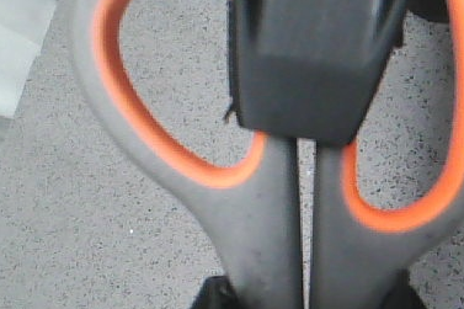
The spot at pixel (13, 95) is 0.00 metres above the counter.
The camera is 0.30 metres above the counter.
